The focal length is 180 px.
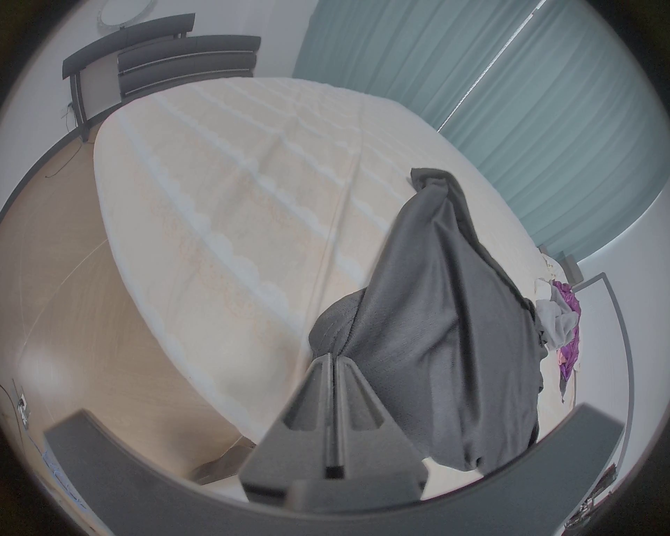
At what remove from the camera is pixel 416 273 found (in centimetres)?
16.9

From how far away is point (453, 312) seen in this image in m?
0.16

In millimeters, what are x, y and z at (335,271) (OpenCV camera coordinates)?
(1, 3, 149)

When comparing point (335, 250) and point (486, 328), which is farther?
point (486, 328)

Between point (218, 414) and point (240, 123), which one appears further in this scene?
point (240, 123)

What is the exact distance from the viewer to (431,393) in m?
0.12

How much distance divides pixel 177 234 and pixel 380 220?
19.7 centimetres

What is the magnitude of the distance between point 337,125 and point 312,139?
0.338ft

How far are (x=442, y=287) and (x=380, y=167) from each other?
0.665 ft

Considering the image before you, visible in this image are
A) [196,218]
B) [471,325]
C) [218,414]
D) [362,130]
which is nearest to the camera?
[218,414]

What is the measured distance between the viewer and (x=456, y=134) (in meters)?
1.01

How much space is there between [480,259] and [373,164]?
24.1cm

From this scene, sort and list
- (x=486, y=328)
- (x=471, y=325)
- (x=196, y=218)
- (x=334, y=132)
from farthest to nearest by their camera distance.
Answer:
(x=334, y=132), (x=486, y=328), (x=471, y=325), (x=196, y=218)

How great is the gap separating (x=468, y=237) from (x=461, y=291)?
0.488 feet

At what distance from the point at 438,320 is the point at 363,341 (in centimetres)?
8.4

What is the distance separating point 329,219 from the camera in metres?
0.17

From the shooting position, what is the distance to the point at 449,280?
0.19 m

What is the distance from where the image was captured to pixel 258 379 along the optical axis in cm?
9.9

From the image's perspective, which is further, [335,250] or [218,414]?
[335,250]

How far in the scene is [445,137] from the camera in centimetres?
107.7

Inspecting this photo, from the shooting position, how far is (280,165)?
0.18 m

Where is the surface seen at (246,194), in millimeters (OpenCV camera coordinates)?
(-79, -67, 148)

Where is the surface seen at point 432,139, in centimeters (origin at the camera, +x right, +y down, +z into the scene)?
(42.3, -55.1, 61.6)
